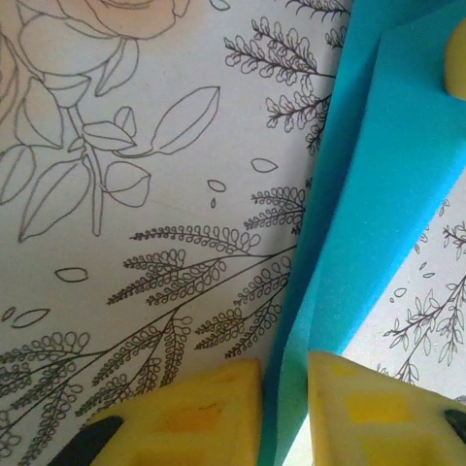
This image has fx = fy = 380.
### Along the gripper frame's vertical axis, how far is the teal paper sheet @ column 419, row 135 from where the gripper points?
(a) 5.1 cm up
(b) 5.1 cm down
(a)

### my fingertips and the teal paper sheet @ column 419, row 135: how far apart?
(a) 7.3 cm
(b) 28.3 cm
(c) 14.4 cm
(a)

